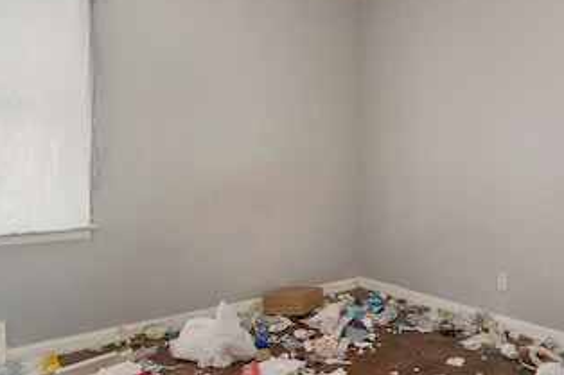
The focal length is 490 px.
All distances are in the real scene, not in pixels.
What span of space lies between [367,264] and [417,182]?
3.18 ft

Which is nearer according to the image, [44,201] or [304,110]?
[44,201]

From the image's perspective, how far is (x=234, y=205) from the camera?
379 centimetres

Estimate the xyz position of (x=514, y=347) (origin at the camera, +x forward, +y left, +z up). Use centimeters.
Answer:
(272, -138, -96)

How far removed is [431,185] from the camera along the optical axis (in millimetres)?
3605

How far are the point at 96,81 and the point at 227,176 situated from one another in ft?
3.38

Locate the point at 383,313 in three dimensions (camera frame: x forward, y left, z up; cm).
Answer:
(349, -75, -90)

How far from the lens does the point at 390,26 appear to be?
154 inches

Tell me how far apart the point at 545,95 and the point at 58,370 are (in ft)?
10.4

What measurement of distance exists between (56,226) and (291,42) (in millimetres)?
2061

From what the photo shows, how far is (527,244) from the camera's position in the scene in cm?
289

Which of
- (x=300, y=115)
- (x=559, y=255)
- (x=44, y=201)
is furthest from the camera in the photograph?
(x=300, y=115)

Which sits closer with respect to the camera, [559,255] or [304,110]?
[559,255]

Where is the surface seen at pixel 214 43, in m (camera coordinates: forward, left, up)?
(3.63, 0.44, 1.04)

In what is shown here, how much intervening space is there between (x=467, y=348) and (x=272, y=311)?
1467 mm

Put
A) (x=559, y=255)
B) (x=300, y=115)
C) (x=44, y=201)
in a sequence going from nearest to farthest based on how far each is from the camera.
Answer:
(x=559, y=255) → (x=44, y=201) → (x=300, y=115)

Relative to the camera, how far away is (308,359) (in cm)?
291

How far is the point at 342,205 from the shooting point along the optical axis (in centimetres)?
426

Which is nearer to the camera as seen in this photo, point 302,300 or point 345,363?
point 345,363

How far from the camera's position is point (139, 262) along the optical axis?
3.49 metres

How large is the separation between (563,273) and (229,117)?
99.5 inches

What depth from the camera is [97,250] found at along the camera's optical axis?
3368 millimetres

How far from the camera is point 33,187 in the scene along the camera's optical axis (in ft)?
10.4
